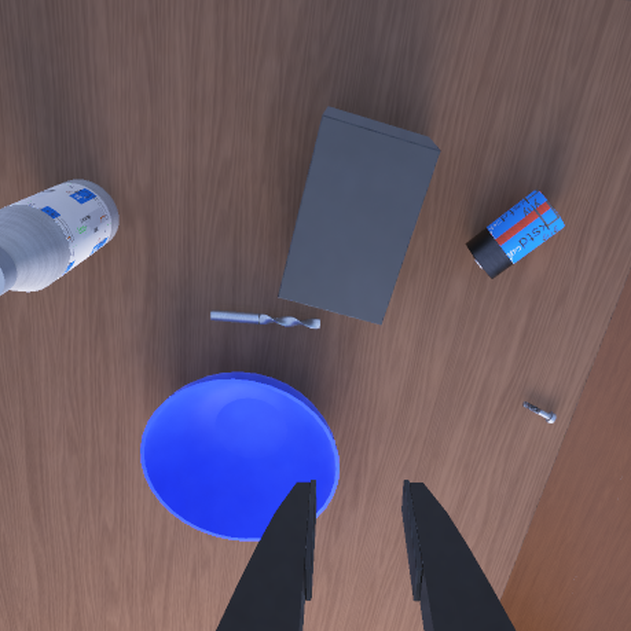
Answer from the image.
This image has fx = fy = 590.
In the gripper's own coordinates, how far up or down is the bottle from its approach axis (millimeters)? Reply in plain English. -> The TCP, moving up or down in the tool frame to center on the bottle, needs to go 8 mm up.
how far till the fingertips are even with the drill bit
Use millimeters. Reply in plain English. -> Only counting the approach direction, the drill bit is forward of the fingertip plane by 311 mm.
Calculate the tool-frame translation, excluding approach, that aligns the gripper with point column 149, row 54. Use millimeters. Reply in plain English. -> Before approaching point column 149, row 54, the arm must first move 132 mm left and 104 mm up.
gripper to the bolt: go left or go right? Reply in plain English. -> To reach the bolt, the hand has to go right.
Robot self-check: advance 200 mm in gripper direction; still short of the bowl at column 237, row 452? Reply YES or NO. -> YES
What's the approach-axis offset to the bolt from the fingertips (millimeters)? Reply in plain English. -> Moving straight along its axis, the tool tip reaches the level of the bolt after 304 mm.
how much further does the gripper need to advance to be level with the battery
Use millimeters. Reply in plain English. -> Along the tool axis, the battery sits beyond the tool tip by 280 mm.
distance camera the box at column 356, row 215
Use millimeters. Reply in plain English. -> The estimated depth of the box from the camera is 369 mm.
